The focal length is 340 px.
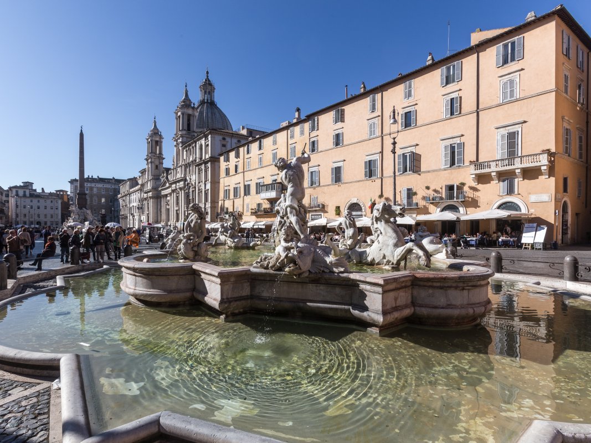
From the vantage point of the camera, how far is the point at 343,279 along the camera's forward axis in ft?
16.5

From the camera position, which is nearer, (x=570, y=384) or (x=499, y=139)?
(x=570, y=384)

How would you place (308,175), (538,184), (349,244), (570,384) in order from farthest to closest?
(308,175) > (538,184) > (349,244) > (570,384)

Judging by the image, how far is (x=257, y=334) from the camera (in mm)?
4844

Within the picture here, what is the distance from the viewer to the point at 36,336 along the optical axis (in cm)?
481

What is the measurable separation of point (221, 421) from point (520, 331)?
4.56 m

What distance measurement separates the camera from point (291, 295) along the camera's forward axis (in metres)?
5.42

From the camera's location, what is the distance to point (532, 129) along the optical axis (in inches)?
845

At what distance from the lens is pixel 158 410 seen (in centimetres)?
293

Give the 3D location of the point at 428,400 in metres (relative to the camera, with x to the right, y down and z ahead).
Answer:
(1.24, 1.66, 3.18)

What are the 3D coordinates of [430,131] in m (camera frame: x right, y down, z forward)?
(10.53, -7.04, 26.69)

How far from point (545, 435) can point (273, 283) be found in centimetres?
377

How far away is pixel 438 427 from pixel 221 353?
2.50 metres

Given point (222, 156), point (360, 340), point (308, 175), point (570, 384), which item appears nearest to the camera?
point (570, 384)

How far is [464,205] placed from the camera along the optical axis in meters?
24.2

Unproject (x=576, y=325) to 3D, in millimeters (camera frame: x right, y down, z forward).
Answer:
(4453, 1649, 5476)

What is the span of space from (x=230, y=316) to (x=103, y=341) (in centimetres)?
179

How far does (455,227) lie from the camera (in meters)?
24.9

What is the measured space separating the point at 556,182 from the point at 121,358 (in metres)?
24.7

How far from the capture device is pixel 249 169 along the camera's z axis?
152 feet

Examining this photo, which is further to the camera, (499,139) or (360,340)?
(499,139)

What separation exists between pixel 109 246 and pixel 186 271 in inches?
492

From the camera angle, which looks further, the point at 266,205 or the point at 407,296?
the point at 266,205
